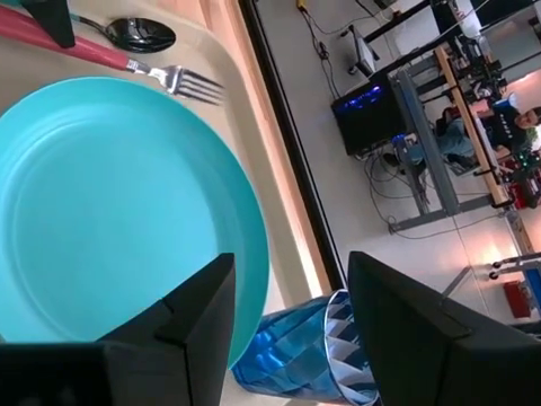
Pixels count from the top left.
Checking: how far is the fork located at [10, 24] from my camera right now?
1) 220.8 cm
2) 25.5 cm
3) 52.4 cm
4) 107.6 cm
2
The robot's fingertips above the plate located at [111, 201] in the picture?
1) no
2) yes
1
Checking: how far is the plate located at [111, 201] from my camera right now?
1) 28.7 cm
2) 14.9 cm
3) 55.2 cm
1
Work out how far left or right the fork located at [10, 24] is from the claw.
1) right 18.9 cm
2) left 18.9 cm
2
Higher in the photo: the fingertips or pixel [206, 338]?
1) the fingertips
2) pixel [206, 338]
1
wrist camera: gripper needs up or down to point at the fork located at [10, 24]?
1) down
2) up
2
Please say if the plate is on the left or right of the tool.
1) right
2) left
2
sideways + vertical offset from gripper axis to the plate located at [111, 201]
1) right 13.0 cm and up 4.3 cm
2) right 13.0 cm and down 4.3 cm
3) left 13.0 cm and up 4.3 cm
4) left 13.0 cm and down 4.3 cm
4
